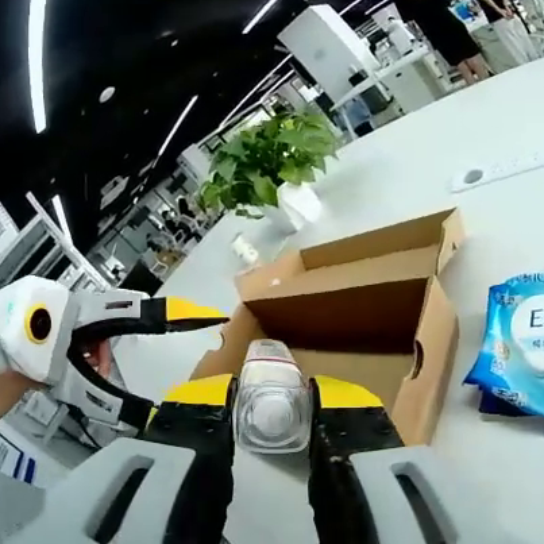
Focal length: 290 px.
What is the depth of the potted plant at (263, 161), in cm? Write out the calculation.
True size: about 24.2 cm
Edges: (218, 150), (315, 174)
Size in the image = sqrt((315 - 218)^2 + (174 - 150)^2) = 100 px
Distance = focal length * true size / size in the image = 290 * 24.2 / 100 = 70.2 cm
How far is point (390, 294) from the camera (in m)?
0.244
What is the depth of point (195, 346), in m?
0.650
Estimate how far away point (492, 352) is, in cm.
15.7
